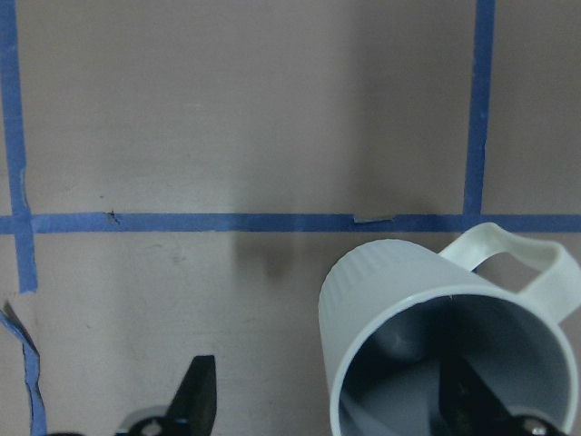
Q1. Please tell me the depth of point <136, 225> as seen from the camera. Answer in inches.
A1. It's roughly 8.8 in from the lens.

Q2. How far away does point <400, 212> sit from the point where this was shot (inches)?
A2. Roughly 9.0 in from the viewpoint.

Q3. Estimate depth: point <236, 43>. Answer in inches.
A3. Roughly 8.4 in.

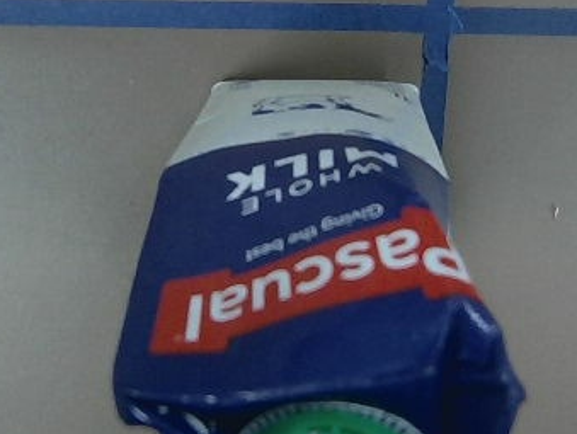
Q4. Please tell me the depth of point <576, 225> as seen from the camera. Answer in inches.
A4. It's roughly 12.6 in from the lens.

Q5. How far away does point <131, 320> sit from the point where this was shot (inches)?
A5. Roughly 5.5 in from the viewpoint.

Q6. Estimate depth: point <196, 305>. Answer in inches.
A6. Roughly 5.6 in.

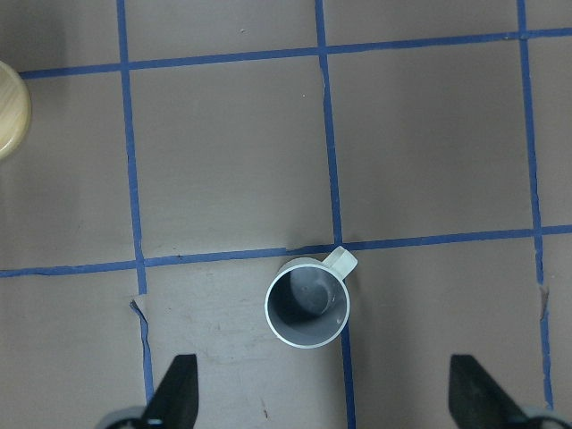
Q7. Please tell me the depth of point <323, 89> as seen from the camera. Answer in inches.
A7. It's roughly 19.7 in from the lens.

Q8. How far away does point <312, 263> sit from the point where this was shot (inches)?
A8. Roughly 16.8 in from the viewpoint.

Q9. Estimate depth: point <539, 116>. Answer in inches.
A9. Roughly 19.6 in.

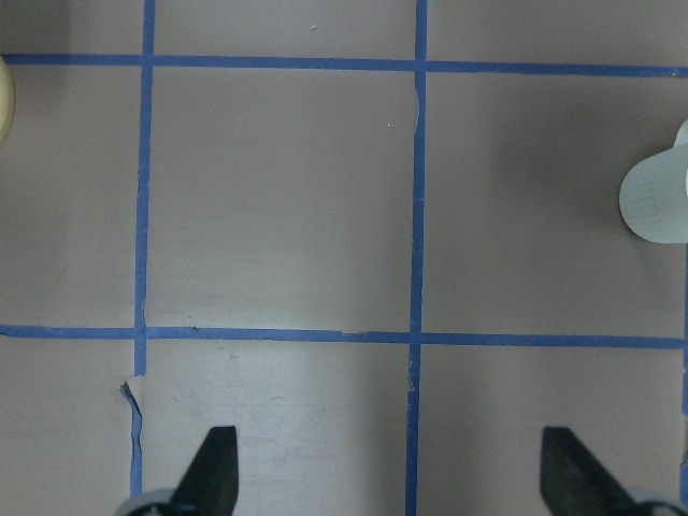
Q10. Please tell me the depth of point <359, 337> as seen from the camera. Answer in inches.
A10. It's roughly 17.2 in from the lens.

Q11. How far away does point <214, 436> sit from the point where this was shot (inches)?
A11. Roughly 5.4 in from the viewpoint.

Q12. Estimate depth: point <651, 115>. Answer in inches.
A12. Roughly 17.2 in.

